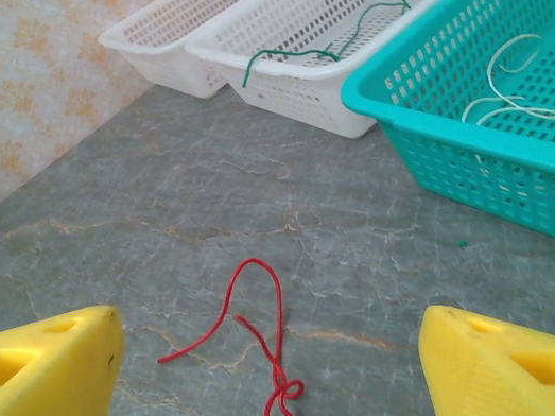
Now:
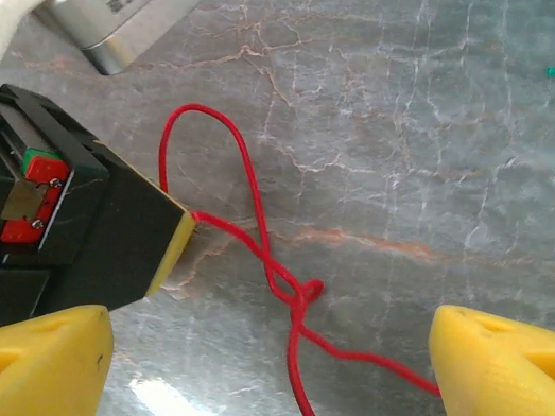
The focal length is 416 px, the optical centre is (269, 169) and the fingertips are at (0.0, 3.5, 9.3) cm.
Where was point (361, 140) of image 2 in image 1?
[351, 279]
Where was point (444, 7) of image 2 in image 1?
[403, 207]
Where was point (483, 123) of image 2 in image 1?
[422, 271]
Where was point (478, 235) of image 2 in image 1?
[416, 334]
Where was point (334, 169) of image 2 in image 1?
[335, 295]
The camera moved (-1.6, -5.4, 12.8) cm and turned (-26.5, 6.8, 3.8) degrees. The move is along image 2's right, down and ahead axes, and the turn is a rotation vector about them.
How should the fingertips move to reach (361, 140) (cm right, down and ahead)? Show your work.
Same point in image 1: (351, 279)
Lens distortion: small
Corrected for the turn = (351, 279) rotated by (26.5, -6.8, -3.8) degrees = (300, 79)
Shift in x = 300 - 361 = -61 px
Pixels from centre = 300 - 269 = 31 px
Depth = (focal length · move right - pixels from centre · move ahead) / shift = (416 · (-1.6) - 31 · 12.8) / (-61) = (-665.6 - 396.8) / (-61) = -1062.4 / (-61) = 17.4 cm
Right of the camera = (x - centre x) · depth / focal length = (361 - 269) · 17.4 / 416 = 3.8 cm
Down from the camera = (y - centre y) · depth / focal length = (140 - 169) · 17.4 / 416 = -1.2 cm
Offset = (right, down, depth) - fingertips = (3.8, -1.2, 17.4) - (0.0, 3.5, 9.3) = (3.8, -4.7, 8.1) cm
Between the fingers? no
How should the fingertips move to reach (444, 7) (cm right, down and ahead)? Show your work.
Same point in image 1: (403, 207)
Lens distortion: small
Corrected for the turn = (403, 207) rotated by (26.5, -6.8, -3.8) degrees = (353, 1)
Shift in x = 353 - 444 = -91 px
Pixels from centre = 353 - 269 = 84 px
Depth = (focal length · move right - pixels from centre · move ahead) / shift = (416 · (-1.6) - 84 · 12.8) / (-91) = (-665.6 - 1075.2) / (-91) = -1740.8 / (-91) = 19.1 cm
Right of the camera = (x - centre x) · depth / focal length = (444 - 269) · 19.1 / 416 = 8.0 cm
Down from the camera = (y - centre y) · depth / focal length = (7 - 169) · 19.1 / 416 = -7.4 cm
Offset = (right, down, depth) - fingertips = (8.0, -7.4, 19.1) - (0.0, 3.5, 9.3) = (8.0, -10.9, 9.8) cm
Between the fingers? no
